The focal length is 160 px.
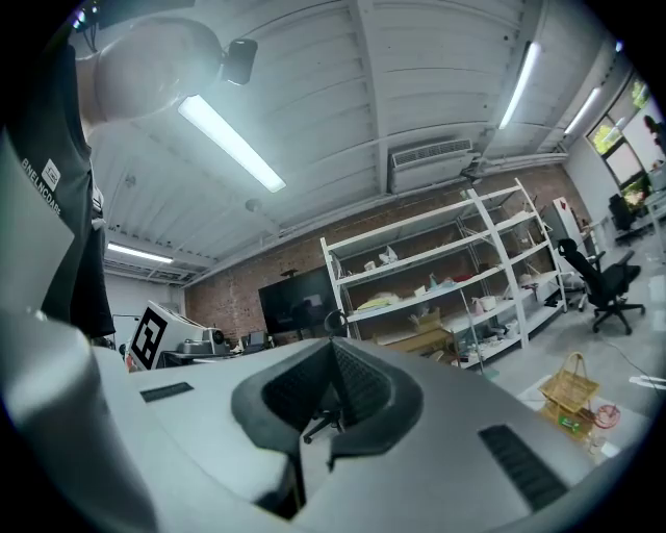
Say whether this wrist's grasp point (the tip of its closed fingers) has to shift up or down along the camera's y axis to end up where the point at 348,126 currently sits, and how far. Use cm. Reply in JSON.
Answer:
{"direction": "up", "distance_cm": 146.0}

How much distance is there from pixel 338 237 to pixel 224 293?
2.63 meters

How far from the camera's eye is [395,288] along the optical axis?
207.5 cm

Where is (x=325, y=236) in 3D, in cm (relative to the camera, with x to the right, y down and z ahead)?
(-13.4, -40.8, 253.7)

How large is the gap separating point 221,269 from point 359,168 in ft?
10.59

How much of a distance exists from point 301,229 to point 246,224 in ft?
3.16

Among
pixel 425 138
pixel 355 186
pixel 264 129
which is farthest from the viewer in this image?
pixel 355 186

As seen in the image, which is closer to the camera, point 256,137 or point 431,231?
point 256,137

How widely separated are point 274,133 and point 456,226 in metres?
2.66

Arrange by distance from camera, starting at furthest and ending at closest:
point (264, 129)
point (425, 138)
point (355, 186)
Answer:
1. point (355, 186)
2. point (425, 138)
3. point (264, 129)

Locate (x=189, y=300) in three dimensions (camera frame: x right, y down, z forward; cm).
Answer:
(-375.2, 101.2, 319.1)

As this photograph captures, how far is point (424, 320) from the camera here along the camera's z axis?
52.82 inches

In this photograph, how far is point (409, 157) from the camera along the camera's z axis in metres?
1.67

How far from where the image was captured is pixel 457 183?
212.9 centimetres

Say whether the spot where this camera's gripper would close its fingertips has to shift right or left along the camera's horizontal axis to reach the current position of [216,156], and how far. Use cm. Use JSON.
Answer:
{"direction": "left", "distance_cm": 119.9}

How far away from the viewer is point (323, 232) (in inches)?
100.96

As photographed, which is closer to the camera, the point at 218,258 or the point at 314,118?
the point at 314,118

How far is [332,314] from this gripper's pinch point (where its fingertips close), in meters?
1.15

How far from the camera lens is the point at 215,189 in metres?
1.49

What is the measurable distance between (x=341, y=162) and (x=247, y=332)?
3188 mm

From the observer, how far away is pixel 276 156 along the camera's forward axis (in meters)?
1.49

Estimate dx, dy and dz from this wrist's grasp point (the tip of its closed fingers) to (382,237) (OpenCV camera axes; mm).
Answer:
(622, -353, 1800)

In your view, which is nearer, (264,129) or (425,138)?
(264,129)

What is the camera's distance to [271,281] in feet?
8.60

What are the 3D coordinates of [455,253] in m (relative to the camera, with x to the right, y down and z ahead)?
(1.767, -0.119, 1.939)

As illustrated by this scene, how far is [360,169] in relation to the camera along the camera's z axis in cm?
201.3

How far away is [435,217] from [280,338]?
108.70 inches
